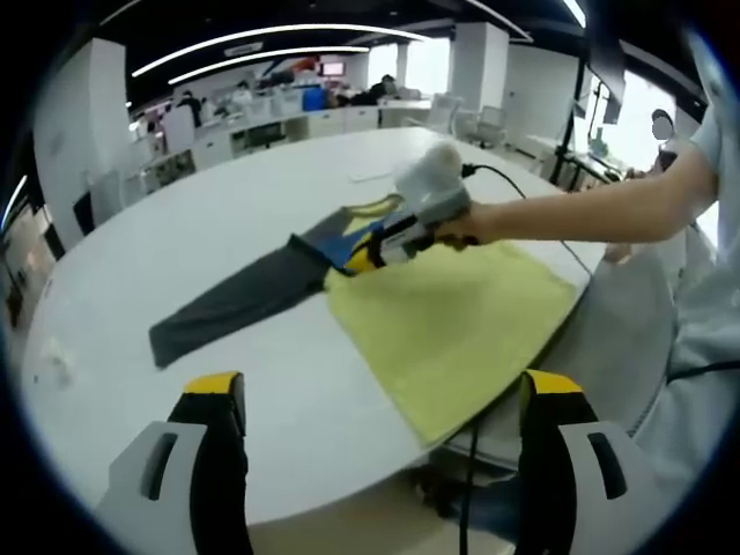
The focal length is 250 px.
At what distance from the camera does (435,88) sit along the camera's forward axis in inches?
168.43

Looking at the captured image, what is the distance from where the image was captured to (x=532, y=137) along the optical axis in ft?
6.131

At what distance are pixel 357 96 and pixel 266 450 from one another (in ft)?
9.782

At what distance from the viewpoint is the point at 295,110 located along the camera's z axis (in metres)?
1.973

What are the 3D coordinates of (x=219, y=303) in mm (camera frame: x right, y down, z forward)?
(-245, 48, 313)

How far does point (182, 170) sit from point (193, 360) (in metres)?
4.373

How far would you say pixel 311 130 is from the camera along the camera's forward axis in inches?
82.04

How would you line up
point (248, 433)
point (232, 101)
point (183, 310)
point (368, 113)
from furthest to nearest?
point (232, 101), point (368, 113), point (183, 310), point (248, 433)

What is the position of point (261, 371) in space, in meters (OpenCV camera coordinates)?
(-0.139, 0.118, 0.248)

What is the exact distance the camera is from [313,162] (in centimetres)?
75.8

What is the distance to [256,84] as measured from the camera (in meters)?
3.944

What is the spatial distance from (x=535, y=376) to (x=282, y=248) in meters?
0.416

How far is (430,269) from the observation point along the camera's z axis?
1.243 feet

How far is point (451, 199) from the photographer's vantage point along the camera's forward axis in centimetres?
23.7

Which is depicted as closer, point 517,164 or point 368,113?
point 368,113

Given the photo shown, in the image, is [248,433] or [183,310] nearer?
[248,433]

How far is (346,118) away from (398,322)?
2510mm

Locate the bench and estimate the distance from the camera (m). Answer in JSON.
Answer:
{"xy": [174, 249], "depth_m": 0.413}
